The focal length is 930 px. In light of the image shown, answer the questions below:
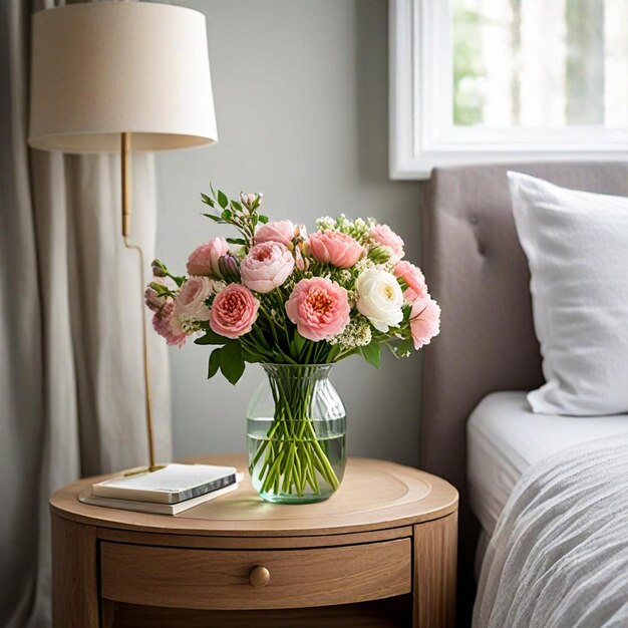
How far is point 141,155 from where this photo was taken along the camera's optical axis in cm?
201

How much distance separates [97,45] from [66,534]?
85cm

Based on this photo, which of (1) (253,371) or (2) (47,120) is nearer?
(2) (47,120)

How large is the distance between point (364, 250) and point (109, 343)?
2.64 ft

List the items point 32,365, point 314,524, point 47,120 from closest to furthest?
point 314,524 → point 47,120 → point 32,365

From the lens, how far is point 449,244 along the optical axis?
2002 millimetres

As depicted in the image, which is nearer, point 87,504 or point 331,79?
point 87,504

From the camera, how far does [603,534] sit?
1110 mm

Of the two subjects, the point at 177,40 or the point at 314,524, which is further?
the point at 177,40

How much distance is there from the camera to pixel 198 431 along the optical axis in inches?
84.5

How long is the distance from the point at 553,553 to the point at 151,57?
1.09m

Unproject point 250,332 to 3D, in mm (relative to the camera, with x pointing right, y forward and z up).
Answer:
(-97, 1421, -28)

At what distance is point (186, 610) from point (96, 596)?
35cm

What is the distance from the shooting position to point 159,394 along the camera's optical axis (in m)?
2.03

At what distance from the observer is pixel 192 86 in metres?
1.72

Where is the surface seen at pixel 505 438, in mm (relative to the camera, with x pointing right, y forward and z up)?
(344, 1676, -225)

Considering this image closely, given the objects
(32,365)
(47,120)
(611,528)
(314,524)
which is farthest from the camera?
(32,365)

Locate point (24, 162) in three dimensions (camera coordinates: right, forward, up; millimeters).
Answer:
(-605, 1946, 318)

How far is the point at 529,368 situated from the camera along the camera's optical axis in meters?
2.01

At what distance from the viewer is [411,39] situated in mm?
2078

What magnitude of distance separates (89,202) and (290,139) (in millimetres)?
468

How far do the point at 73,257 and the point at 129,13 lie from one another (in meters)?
0.59

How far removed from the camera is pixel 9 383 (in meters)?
1.98
